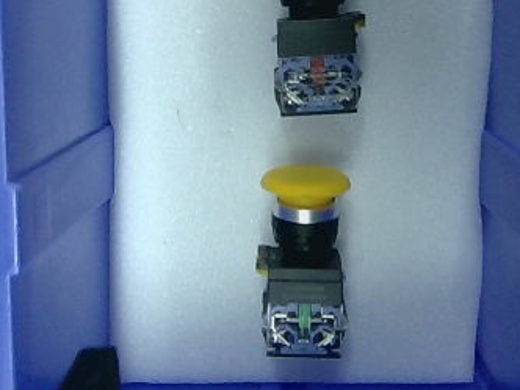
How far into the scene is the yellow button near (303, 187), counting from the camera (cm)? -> around 31 cm
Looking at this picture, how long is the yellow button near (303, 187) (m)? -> around 0.04 m
